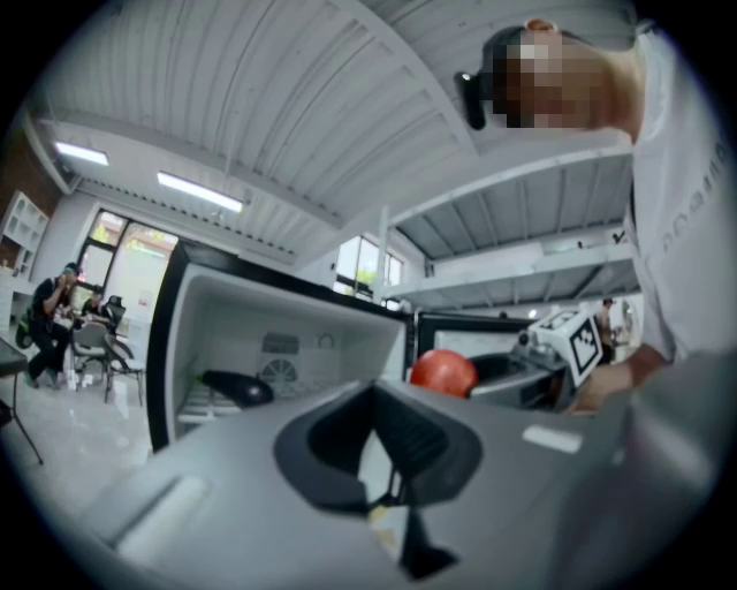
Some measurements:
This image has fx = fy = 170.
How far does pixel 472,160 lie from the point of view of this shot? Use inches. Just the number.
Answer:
46.3
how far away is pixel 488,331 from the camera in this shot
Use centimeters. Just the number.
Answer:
33.8
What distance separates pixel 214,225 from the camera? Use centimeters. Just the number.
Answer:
257.6
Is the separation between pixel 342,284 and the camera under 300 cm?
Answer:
no
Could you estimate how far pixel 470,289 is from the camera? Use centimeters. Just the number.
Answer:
66.6
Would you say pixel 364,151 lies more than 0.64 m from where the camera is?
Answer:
yes
